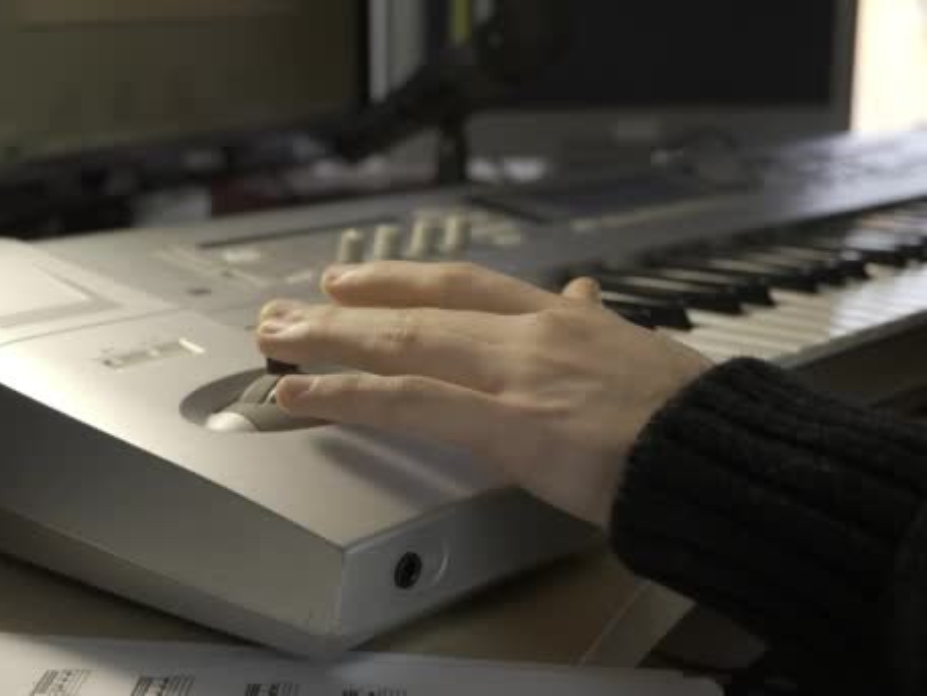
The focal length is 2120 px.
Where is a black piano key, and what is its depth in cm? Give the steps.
Location: (755, 273)
Edges: (675, 259), (818, 285)
Size in the image = sqrt((818 - 675)**2 + (285 - 259)**2) = 145 px
Actual size ~ 8.3 cm
Distance = focal length * actual size / size in the image = 2120 * 8.3 / 145 = 121.4 cm
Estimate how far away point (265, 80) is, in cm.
156.0
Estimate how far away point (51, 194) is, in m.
1.35
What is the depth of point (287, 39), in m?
1.57
